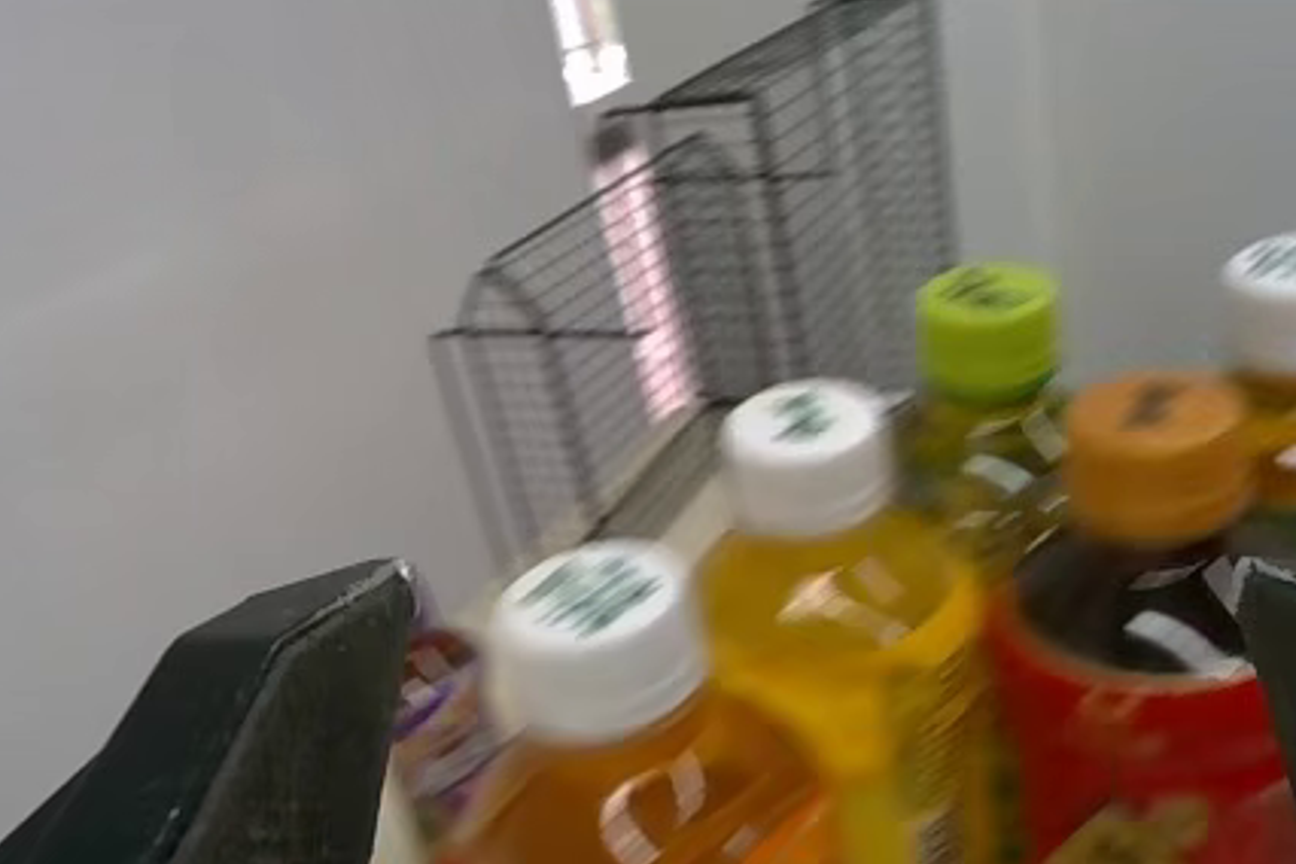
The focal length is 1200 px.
What's the depth of the brown cap in this frame?
A: 33.9 centimetres B: 19.5 centimetres C: 59.2 centimetres D: 103.2 centimetres
B
Could a parallel gripper set to 4 centimetres close around the brown cap?
A: No B: Yes
B
distance camera the yellow bottle at column 847, row 616
A: 100.4 centimetres B: 60.4 centimetres C: 21.8 centimetres D: 36.3 centimetres
C
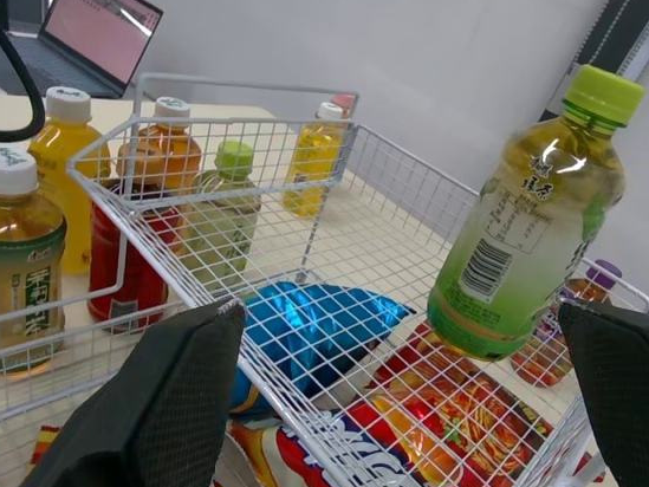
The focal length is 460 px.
What's the depth of the green-capped bottle at column 533, row 223 in this frame?
A: 41.1 centimetres B: 20.9 centimetres
B
Could a parallel gripper set to 9 centimetres close around the green-capped bottle at column 533, row 223?
A: No B: Yes
B
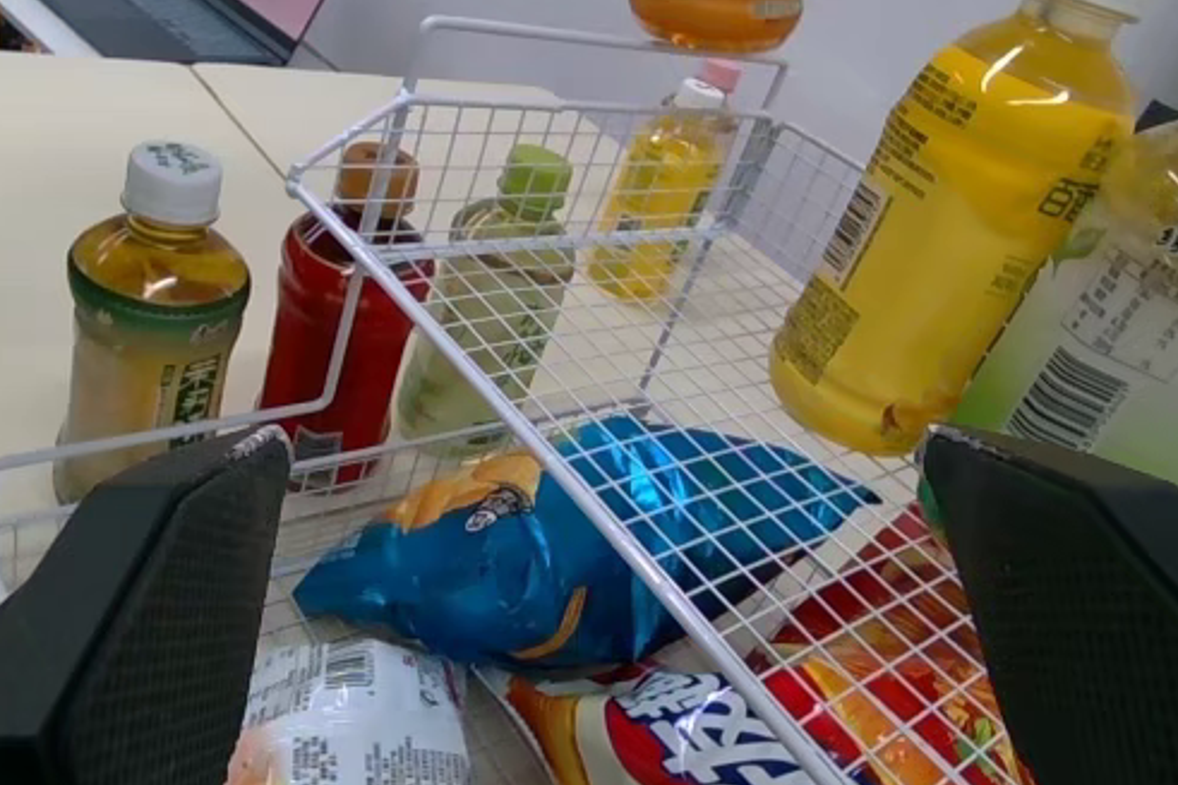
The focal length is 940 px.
What's the depth of the red bottle at column 320, row 270 in this frame?
A: 76.4 centimetres B: 16.4 centimetres C: 35.4 centimetres
C
